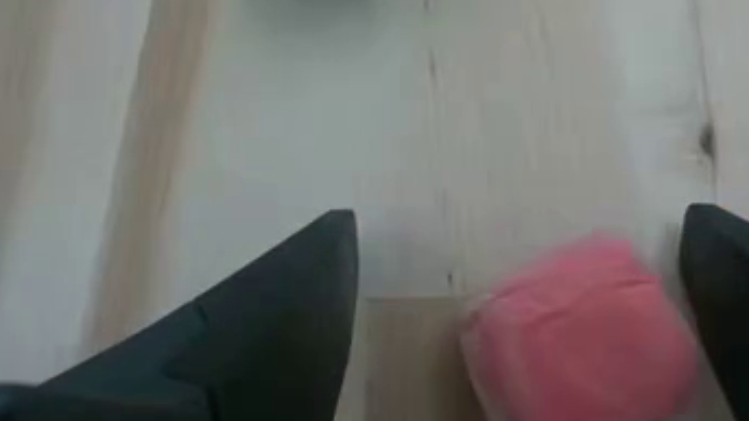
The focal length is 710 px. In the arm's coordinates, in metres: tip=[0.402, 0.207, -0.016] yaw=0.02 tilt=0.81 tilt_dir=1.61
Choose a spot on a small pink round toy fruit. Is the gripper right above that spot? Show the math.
Small pink round toy fruit: at (579, 350)
Where the gripper would land: (522, 240)
Offset right in the image ~ 0.005 m
Offset up in the image ~ -0.020 m
Image right, in the arm's axes = (cos(yaw), sin(yaw)) = (cos(0.02), sin(0.02)) = (1.000, 0.020)
Image up, in the arm's axes = (-sin(yaw), cos(yaw)) = (-0.020, 1.000)
Move = offset right * image right + offset up * image up = 0.005 * (1.000, 0.020) + (-0.020) * (-0.020, 1.000) = (0.005, -0.020) m
Target = tip + move = (0.402, 0.207) + (0.005, -0.020) = (0.407, 0.187) m
Length of the move = sqrt(0.005**2 + (-0.020)**2) = 0.021 m
Lined up (within 0.02 m)? 0.021 >= 0.02, so no
